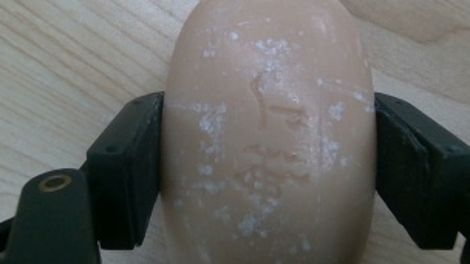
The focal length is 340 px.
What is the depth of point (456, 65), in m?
0.110
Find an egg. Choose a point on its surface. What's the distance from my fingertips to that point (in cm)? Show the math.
Where the fingertips would meet: pixel (264, 118), depth ≈ 11.2 cm
Egg: pixel (268, 139), depth ≈ 6.8 cm
Ahead = object depth - fingertip depth = 6.8 - 11.2 = -4.4 cm
Right of the fingertips ≈ -0.3 cm
Down from the fingertips ≈ 0.2 cm
Total distance = √(ahead² + right² + down²) = √((-4.4)² + (-0.3)² + 0.2²) = 4.4 cm
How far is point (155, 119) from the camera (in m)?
0.079
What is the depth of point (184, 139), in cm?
7.3
